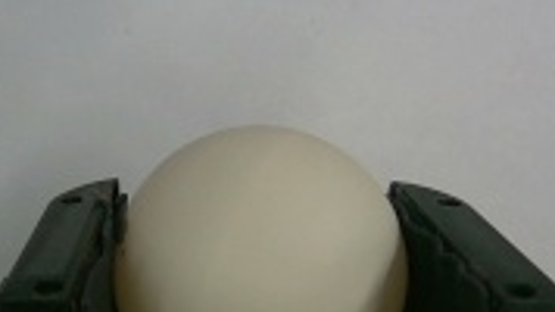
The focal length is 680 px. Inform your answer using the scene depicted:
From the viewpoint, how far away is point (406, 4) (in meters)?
0.204

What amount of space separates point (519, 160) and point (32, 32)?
14.0cm

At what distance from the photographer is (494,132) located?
20.3 cm

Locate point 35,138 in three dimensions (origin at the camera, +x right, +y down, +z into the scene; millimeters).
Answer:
(-64, -5, 172)

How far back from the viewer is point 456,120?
0.661 feet

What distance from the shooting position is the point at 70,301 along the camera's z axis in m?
0.073

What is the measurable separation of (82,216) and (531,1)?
0.544 ft

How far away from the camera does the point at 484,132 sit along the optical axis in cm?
20.3

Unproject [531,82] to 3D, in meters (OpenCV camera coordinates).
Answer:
(0.072, -0.021, 0.209)

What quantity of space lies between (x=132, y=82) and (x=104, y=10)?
0.069 ft

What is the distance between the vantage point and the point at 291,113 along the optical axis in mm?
190

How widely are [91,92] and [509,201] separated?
12.1cm

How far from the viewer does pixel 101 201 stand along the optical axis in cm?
9.9

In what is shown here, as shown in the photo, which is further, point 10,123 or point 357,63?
point 357,63

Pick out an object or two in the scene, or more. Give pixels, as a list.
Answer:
- cream ball (263, 266)

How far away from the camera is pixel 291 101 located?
191 mm
